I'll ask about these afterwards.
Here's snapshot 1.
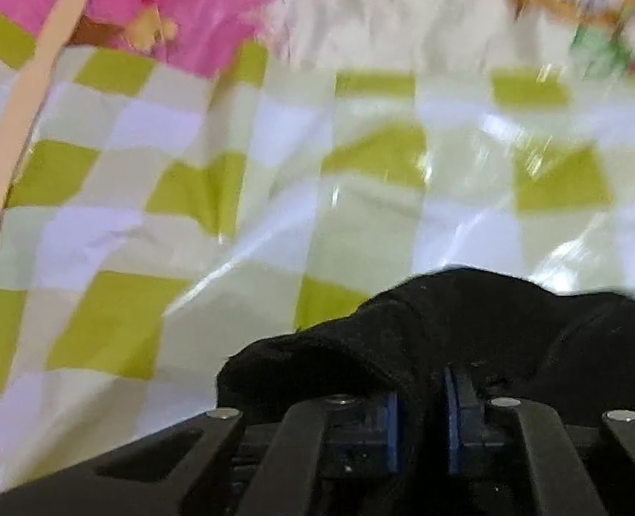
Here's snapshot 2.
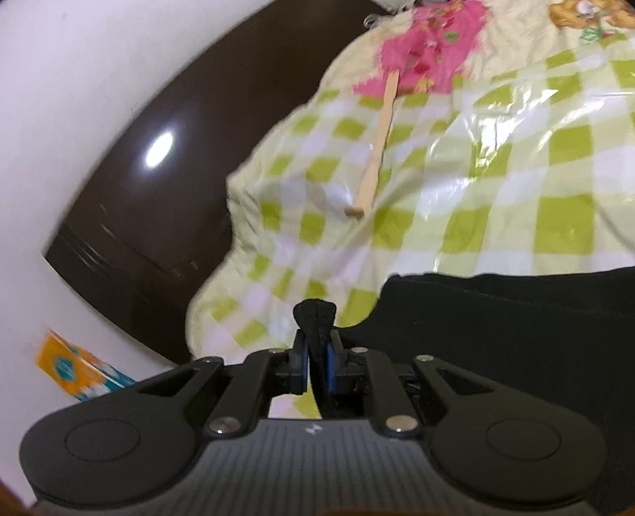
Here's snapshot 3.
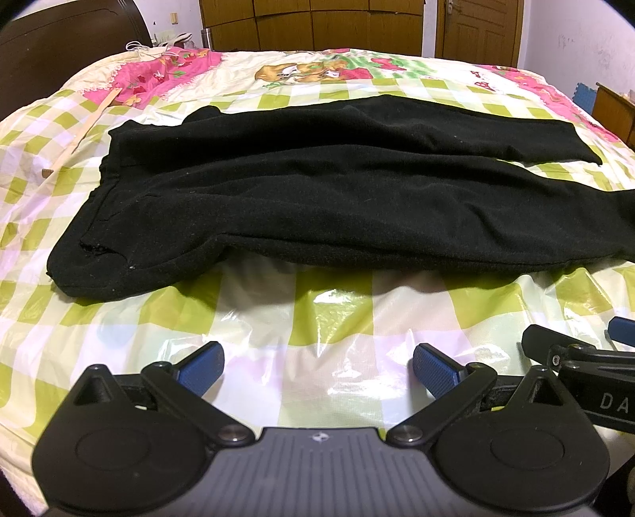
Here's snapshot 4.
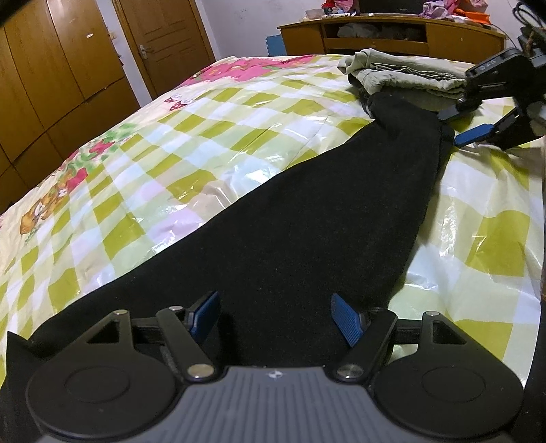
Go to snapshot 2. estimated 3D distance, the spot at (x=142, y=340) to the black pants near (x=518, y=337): 77.5 cm.
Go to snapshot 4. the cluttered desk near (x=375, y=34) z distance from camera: 96.0 cm.
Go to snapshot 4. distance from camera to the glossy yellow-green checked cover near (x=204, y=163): 33.6 cm.
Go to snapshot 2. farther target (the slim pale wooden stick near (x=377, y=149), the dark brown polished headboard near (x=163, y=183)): The dark brown polished headboard.
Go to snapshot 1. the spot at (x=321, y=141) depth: 30.5 cm.
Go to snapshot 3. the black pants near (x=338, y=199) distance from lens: 24.0 cm.
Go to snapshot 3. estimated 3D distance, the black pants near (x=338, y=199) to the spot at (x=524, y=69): 318.3 cm.
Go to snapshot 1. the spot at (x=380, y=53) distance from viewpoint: 38.5 cm.
